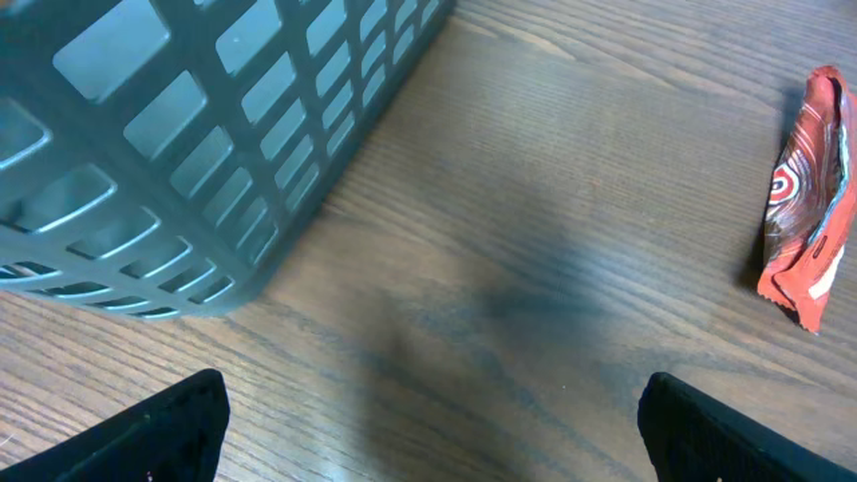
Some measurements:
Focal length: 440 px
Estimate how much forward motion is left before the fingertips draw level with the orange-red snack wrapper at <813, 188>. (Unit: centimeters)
About 16.3 cm
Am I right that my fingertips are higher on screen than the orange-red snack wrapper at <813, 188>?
No
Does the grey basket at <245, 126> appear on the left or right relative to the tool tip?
Left
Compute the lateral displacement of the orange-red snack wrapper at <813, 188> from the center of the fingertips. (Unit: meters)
Right 0.218 m
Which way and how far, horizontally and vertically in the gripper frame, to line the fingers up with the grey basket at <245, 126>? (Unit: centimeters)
Left 6.0 cm, up 4.4 cm
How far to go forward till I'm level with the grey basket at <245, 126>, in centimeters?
About 7.3 cm
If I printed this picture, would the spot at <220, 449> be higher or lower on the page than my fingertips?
Lower
